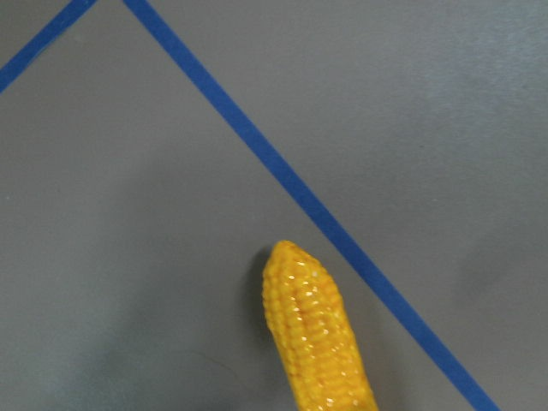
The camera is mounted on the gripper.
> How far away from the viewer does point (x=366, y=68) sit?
Its depth is about 7.9 inches.
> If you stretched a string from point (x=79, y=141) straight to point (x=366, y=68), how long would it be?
About 6.2 inches.
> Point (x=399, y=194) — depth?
It's 8.0 inches away.
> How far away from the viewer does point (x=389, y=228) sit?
Roughly 8.0 inches.
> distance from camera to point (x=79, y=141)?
Point (x=79, y=141) sits about 8.5 inches away.
